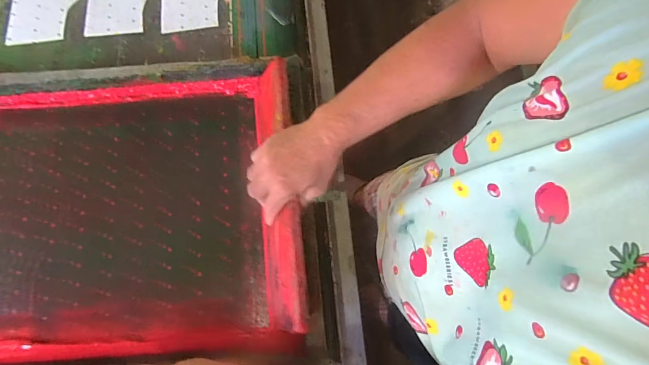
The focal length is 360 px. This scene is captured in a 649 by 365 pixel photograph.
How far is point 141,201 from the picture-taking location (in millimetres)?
596

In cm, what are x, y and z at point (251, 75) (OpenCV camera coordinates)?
(-13.2, -19.2, 64.1)

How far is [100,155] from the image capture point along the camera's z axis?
0.623m

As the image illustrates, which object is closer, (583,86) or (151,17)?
(583,86)

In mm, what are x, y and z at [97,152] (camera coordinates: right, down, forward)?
(-398, -53, 625)

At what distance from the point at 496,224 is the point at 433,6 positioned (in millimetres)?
1819

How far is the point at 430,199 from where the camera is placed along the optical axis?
39.1 cm

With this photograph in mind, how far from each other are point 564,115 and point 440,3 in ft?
5.931

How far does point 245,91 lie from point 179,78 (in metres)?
0.116

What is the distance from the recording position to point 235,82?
64.7 centimetres

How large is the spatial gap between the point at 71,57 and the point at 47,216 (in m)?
0.320

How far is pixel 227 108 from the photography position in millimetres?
648

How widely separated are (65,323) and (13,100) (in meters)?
0.418

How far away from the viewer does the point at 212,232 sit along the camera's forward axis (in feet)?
1.911

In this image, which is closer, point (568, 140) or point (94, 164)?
point (568, 140)

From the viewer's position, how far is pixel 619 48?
210 mm

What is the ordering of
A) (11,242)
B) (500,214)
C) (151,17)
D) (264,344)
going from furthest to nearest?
1. (151,17)
2. (11,242)
3. (264,344)
4. (500,214)

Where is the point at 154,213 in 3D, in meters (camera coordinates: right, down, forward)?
(-0.282, 0.052, 0.591)

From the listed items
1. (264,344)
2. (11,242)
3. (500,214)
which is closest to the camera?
(500,214)

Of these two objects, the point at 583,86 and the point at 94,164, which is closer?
the point at 583,86

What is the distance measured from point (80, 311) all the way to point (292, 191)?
39.5 cm

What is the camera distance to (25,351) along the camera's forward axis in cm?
54.1

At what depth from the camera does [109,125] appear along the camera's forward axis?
2.106 feet
